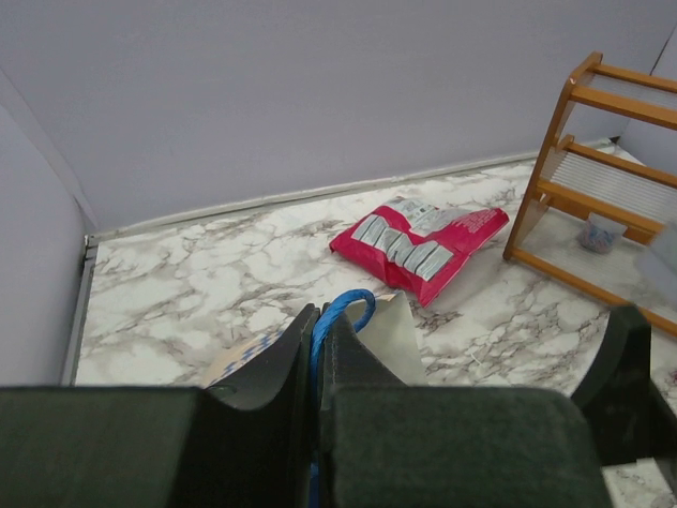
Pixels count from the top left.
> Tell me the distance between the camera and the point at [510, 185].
843 mm.
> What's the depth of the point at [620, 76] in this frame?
514 mm.
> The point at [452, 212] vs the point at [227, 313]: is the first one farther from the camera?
Yes.
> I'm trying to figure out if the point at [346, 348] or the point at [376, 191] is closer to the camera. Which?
The point at [346, 348].
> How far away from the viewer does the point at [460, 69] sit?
752 mm.
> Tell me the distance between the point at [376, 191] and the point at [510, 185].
272 mm.
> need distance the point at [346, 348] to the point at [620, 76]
592 mm.
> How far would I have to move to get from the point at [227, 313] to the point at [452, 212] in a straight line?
415 mm.
